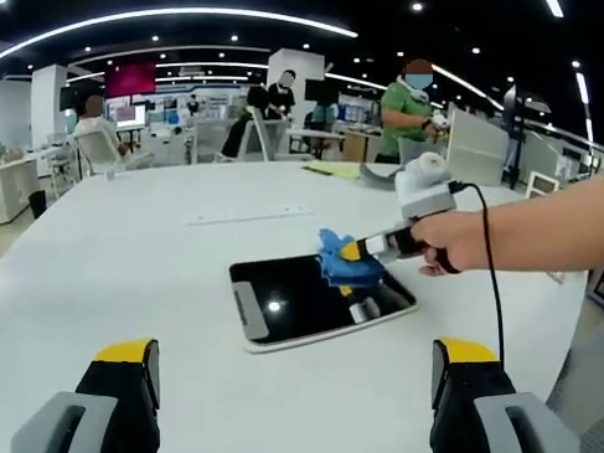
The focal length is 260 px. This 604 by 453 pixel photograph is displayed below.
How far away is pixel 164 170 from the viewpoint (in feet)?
3.033

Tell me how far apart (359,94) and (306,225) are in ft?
20.704

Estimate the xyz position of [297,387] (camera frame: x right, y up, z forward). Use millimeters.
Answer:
(-3, -149, 212)

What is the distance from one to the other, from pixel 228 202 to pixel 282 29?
17.944 feet

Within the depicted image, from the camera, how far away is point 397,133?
160.3cm

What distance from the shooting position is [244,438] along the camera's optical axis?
15.7cm

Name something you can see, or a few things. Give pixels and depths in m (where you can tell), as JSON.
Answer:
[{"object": "mirror", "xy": [344, 261]}, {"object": "white desk", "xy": [125, 269], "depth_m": 0.335}]

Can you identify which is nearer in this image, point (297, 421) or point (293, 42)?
point (297, 421)

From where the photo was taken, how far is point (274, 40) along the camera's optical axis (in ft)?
15.922

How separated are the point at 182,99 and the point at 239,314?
6.690m

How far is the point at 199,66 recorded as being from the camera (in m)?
5.288

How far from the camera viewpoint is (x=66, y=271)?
29.8 centimetres

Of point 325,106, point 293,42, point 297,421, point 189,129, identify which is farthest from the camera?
point 293,42

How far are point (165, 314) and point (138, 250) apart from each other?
181 millimetres

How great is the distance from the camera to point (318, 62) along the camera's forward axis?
5.323 metres

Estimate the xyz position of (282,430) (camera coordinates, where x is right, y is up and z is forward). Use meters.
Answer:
(-0.014, -0.168, 0.169)

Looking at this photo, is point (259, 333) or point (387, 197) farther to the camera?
point (387, 197)

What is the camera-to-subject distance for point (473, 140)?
1.057 metres
